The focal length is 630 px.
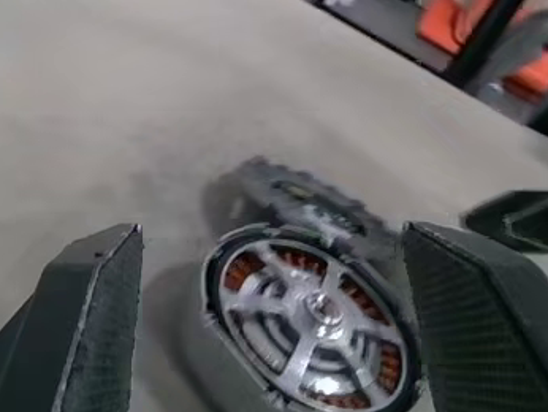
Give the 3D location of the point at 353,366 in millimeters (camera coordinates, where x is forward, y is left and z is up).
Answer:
(206, -25, -52)

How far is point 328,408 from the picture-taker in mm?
190

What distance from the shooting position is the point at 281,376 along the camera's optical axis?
191mm

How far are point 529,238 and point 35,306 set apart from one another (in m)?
0.247

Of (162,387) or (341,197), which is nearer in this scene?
(162,387)

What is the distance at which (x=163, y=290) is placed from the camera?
0.235m

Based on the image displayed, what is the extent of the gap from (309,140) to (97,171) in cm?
15.1

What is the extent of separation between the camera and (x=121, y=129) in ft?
1.004

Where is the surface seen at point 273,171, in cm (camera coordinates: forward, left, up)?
(28.9, 0.1, 1.5)

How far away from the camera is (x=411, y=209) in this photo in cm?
37.2

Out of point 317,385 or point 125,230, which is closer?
point 125,230

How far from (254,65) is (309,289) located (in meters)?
0.249

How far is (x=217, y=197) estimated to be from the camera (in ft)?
0.975

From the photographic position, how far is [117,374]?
8.3 cm

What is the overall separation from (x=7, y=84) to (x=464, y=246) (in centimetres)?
26.2

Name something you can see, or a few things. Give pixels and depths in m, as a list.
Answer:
- housing [306,338]: 0.207 m

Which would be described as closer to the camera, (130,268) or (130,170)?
(130,268)

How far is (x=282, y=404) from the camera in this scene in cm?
18.5
